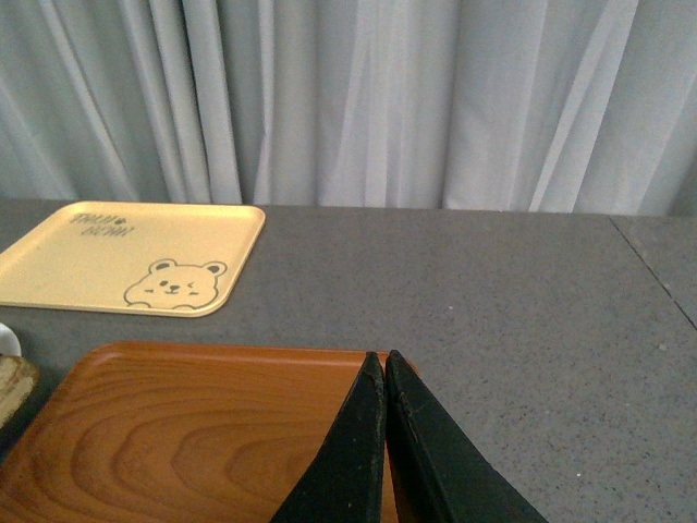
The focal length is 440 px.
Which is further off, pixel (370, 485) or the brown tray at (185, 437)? It's the brown tray at (185, 437).
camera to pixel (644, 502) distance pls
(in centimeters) That's 29.6 centimeters.
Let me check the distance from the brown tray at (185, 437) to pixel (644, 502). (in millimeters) About 335 millimeters, straight-line.
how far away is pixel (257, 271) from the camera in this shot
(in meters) 0.518 meters.
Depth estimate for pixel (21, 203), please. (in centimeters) 67.5 centimeters or so.
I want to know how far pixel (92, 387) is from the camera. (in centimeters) Roughly 37.9 centimeters from the viewpoint.
